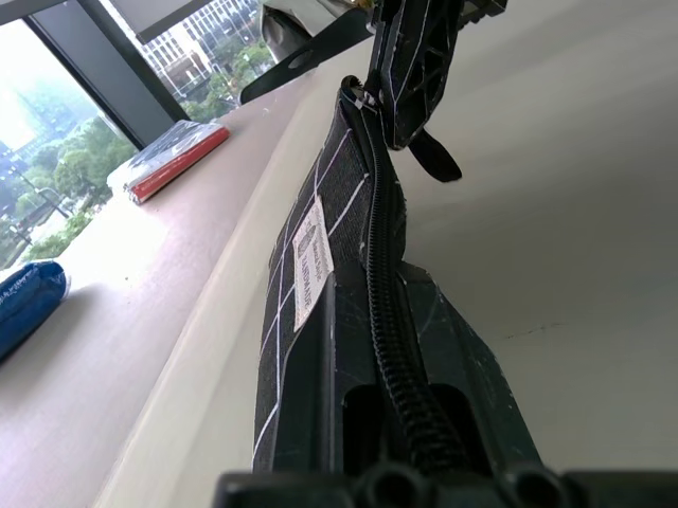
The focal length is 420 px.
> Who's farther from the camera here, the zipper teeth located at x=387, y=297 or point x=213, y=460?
point x=213, y=460
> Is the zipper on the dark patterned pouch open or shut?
The zipper looks shut.
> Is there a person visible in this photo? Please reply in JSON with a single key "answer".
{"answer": "no"}
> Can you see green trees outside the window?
Yes, there are trees outside.
